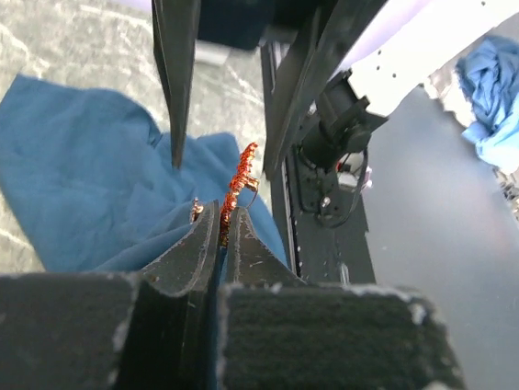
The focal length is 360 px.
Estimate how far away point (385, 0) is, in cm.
14.5
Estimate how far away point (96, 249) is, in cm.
36.8
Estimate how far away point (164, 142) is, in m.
0.44
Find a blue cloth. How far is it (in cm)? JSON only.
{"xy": [499, 73], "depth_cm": 74.8}
